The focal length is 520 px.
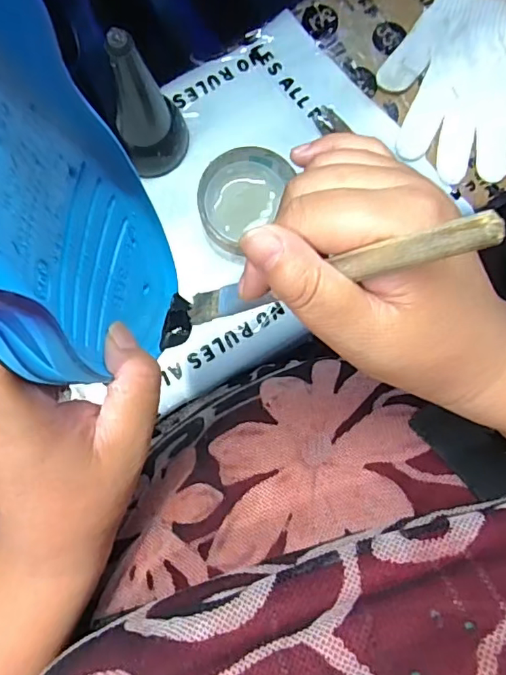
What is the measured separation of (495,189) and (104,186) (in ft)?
1.260

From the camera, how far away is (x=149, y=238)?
0.250m

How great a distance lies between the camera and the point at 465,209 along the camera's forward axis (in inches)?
17.89

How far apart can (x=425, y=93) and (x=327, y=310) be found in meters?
0.377

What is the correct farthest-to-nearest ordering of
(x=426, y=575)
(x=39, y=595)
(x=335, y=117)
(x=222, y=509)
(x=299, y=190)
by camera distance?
1. (x=335, y=117)
2. (x=222, y=509)
3. (x=39, y=595)
4. (x=299, y=190)
5. (x=426, y=575)

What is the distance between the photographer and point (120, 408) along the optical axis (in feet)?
0.723

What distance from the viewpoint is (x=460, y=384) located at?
0.202 m

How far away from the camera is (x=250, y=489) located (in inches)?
10.35

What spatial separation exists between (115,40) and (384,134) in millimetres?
258

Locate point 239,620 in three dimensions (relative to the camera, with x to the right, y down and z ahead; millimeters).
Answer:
(-4, 92, 175)

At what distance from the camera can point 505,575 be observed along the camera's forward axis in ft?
0.552

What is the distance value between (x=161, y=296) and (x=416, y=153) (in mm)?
308

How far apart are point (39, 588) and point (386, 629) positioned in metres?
0.145

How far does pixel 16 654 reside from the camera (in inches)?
8.72

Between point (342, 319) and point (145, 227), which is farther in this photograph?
point (145, 227)

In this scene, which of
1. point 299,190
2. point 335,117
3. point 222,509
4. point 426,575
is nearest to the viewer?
point 426,575

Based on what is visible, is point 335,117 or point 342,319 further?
point 335,117

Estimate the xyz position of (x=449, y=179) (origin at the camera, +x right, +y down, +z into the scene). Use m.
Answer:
(0.176, -0.142, 0.456)

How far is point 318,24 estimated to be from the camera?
1.521ft

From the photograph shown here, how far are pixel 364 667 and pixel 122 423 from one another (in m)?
0.124

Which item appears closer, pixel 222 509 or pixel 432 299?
pixel 432 299

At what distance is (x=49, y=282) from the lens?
0.588 feet

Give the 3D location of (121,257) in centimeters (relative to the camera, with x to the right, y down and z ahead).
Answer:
(-6.0, -3.7, 23.5)
